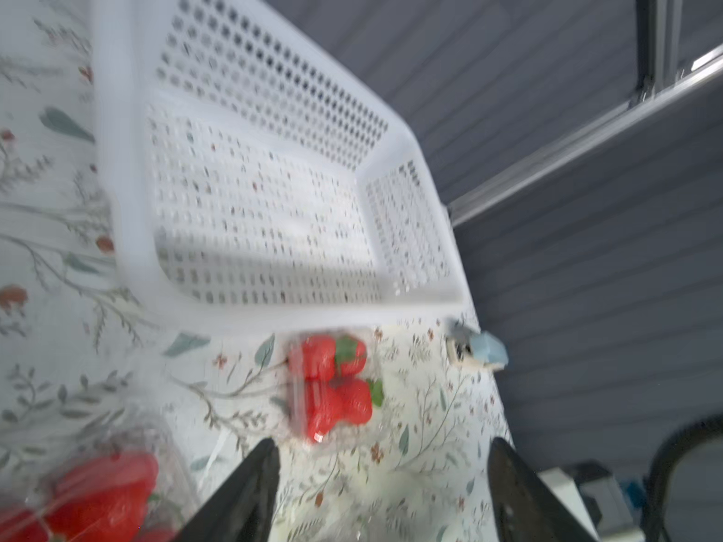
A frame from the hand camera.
In the gripper's forward direction, the gap from the tips to the basket at <261, 213> measures 0.247 m.
The left-right offset of the basket at <261, 213> with respect to the end effector is 0.121 m left.
